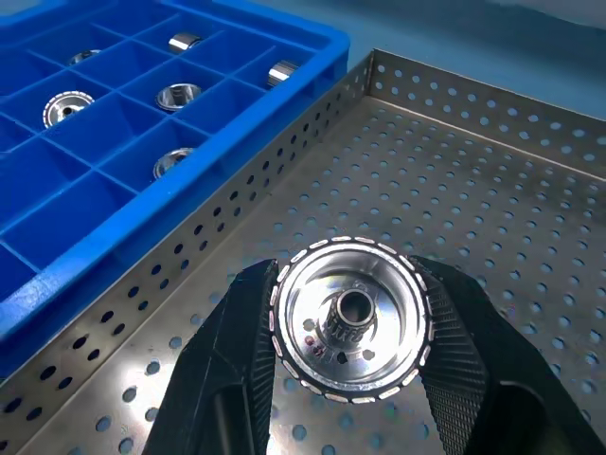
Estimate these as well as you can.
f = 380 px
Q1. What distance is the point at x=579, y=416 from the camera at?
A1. 56 millimetres

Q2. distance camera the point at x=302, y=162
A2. 294 millimetres

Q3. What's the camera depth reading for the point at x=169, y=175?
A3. 197 millimetres

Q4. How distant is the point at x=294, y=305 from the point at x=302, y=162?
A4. 219 millimetres

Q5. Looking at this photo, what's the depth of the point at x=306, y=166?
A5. 292 millimetres

